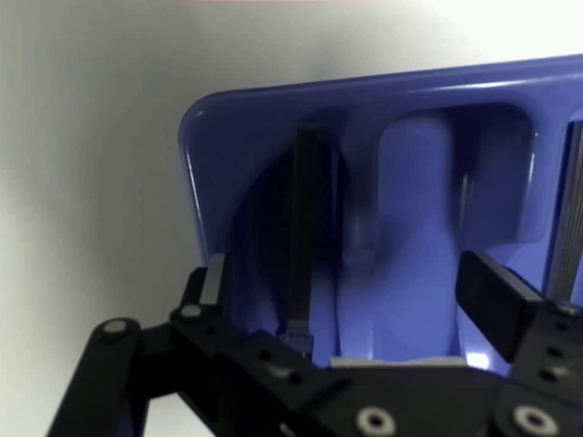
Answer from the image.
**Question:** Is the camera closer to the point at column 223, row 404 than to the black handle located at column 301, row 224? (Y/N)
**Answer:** Y.

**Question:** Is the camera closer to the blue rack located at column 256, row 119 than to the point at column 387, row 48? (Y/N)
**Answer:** Y.

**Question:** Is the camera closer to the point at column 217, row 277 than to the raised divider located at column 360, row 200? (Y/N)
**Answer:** Y.

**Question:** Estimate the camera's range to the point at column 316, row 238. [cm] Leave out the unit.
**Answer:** 21.1

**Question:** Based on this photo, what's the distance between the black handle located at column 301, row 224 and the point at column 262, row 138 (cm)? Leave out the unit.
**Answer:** 4.1

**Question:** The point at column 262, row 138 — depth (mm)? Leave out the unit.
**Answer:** 161

